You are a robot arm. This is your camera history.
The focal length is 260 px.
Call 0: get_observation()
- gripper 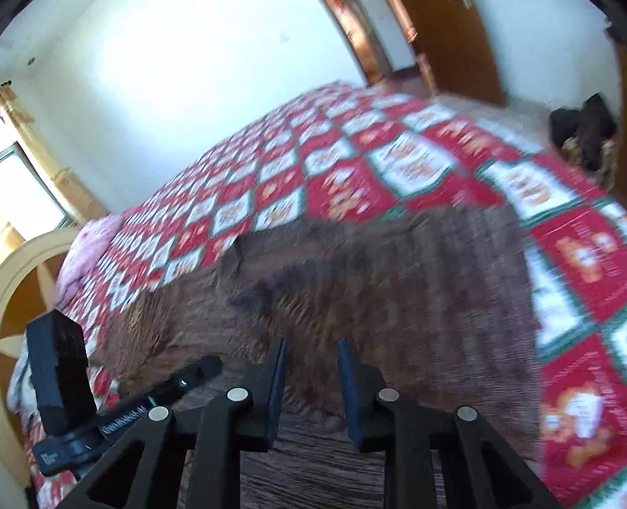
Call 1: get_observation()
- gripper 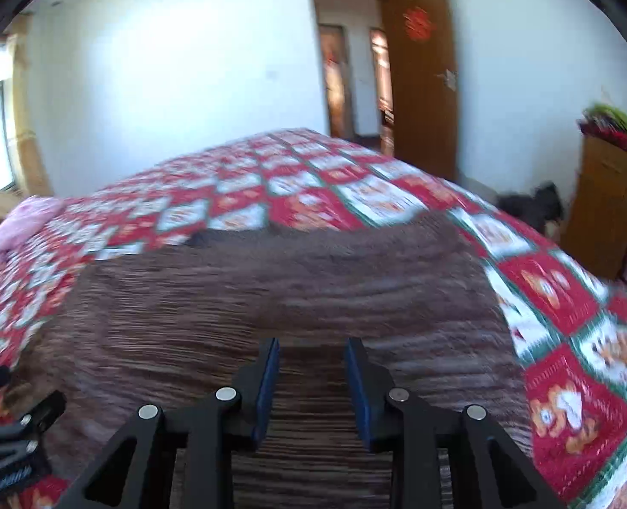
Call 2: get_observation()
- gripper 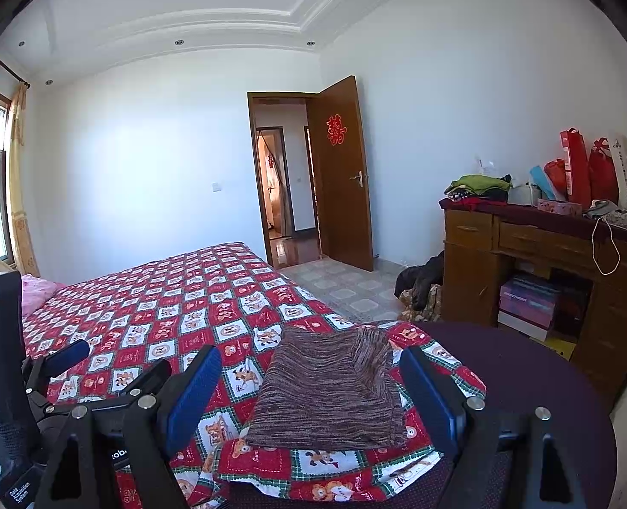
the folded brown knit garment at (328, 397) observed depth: 33.4 centimetres
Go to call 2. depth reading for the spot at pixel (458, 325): 48.4 centimetres
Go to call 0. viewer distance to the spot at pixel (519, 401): 8.6 centimetres
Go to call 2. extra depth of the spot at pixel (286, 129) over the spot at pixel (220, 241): 170.6 centimetres
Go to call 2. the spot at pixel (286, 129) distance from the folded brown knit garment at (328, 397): 470.8 centimetres
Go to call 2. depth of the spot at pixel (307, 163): 462.9 centimetres
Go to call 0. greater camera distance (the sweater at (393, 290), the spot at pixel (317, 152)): the spot at pixel (317, 152)
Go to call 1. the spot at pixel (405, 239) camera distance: 19.9 centimetres
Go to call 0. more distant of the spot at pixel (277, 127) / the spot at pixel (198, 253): the spot at pixel (277, 127)
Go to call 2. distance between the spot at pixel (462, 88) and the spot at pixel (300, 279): 223.6 centimetres
